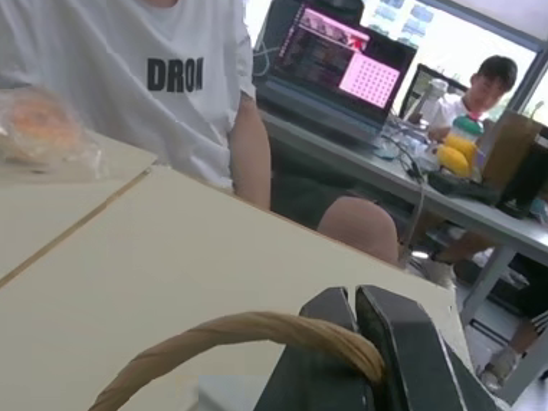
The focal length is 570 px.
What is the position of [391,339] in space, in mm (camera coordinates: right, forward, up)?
(15, 70, -17)

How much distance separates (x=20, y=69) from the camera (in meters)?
0.868

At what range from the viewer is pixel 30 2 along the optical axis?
0.879 meters

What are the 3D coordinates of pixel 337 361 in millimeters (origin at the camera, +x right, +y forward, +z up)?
(8, 68, -19)

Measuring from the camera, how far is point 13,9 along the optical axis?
865 mm

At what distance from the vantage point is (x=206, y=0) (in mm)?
1046

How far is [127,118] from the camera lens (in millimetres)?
962

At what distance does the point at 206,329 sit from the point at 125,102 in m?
0.927

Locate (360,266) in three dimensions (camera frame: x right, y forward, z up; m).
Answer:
(0.109, 0.710, -0.078)

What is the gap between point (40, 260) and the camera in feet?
1.510

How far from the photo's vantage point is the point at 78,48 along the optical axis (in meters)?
0.916

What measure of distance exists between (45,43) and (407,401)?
946mm

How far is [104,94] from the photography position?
0.942 m

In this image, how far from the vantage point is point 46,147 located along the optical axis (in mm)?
616
